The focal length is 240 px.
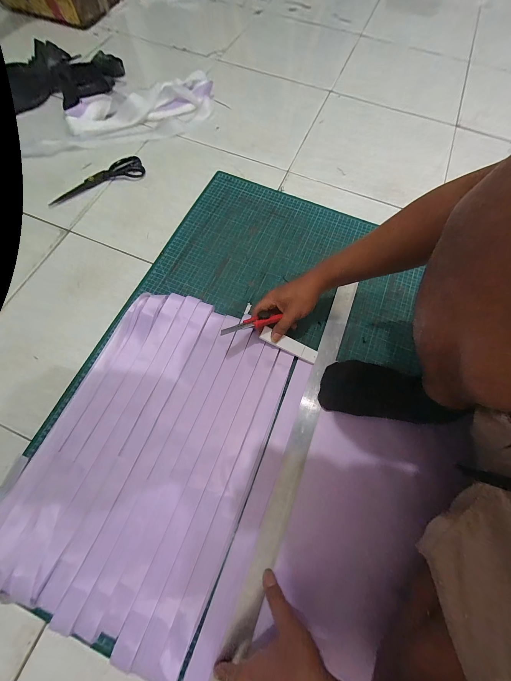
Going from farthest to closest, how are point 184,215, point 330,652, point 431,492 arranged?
point 184,215, point 431,492, point 330,652

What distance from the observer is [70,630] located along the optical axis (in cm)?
32.0

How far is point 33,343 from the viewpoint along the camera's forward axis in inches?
18.01

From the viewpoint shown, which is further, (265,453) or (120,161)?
(120,161)

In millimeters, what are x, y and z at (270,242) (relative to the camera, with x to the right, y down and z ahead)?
(35, -224, 548)

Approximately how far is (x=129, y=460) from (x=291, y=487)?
269 mm

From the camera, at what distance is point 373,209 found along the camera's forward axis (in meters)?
0.602

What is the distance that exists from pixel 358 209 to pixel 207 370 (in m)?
0.538

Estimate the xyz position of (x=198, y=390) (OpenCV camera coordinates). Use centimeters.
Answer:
(-10.5, 9.2, 43.6)

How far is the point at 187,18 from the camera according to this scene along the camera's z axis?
2.938ft

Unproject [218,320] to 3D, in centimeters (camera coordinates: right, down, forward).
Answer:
(-7.4, -3.9, 47.0)

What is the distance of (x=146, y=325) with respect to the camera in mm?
454

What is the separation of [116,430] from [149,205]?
0.504 metres

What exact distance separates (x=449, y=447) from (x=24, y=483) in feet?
2.182

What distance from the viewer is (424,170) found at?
0.665 meters

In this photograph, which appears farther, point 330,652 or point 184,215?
point 184,215

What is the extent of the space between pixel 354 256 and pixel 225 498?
17.01 inches

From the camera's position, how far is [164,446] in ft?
1.322

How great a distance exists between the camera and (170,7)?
2.855ft

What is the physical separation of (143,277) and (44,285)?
0.199 metres

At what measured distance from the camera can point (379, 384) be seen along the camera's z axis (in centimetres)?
43.2

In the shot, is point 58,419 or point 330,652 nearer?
point 330,652

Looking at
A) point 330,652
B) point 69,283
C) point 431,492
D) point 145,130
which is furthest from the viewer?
point 145,130
